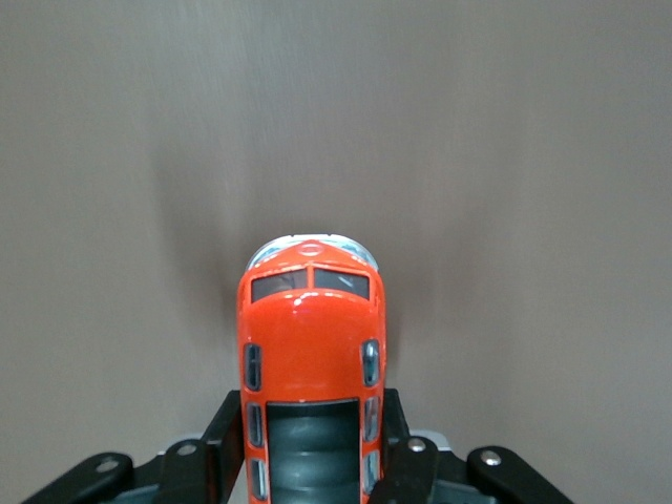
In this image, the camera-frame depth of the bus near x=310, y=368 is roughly 11 cm.
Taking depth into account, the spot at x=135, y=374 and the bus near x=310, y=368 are 10 cm apart.
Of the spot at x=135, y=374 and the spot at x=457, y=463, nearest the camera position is the spot at x=457, y=463.
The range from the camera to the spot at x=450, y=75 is 16 cm.
